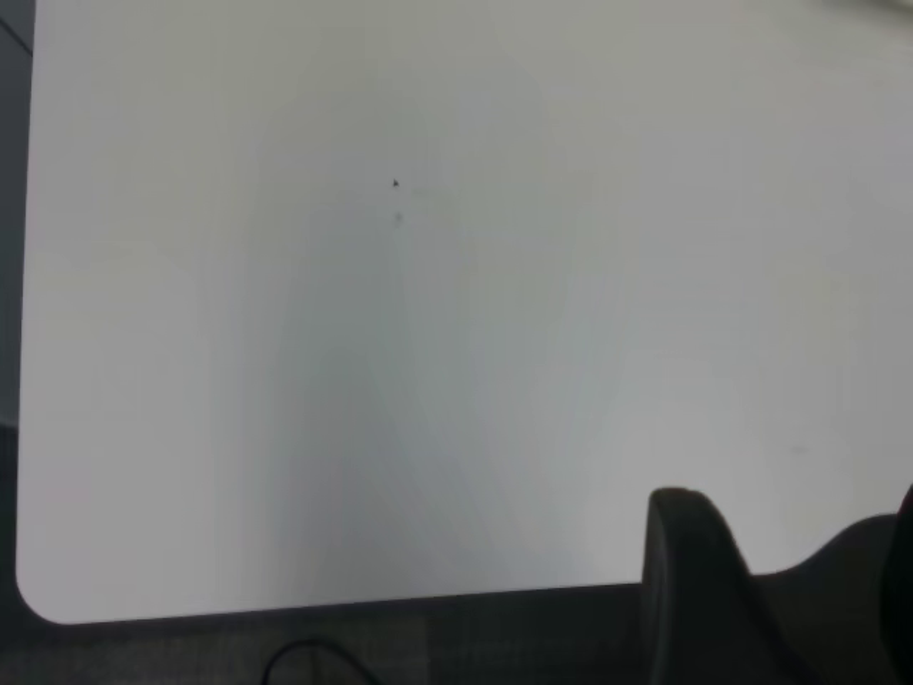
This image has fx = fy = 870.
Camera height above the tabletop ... 48 cm
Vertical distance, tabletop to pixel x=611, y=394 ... 0 cm
